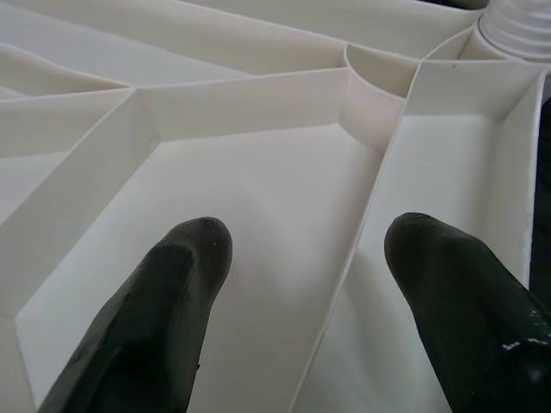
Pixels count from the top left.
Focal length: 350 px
### Camera distance of the surface at column 177, row 198? Answer in a sentence.
The distance between the lens and the surface at column 177, row 198 is 14.3cm.

### Tell me if the surface at column 436, row 224 is nearer to the camera than 20cm.
Yes

### Distance from the surface at column 436, row 224 to the surface at column 475, row 185? Answer in a sentence.
The segment joining the surface at column 475, row 185 and the surface at column 436, row 224 has a length of 7.7cm.

### Need depth of the surface at column 436, row 70 from the camera. Answer in a sentence.
The z-distance from the camera to the surface at column 436, row 70 is 16.0cm.

### Along the viewing direction, how far away is the surface at column 275, row 20? Answer in a sentence.
The distance between the lens and the surface at column 275, row 20 is 19.4cm.

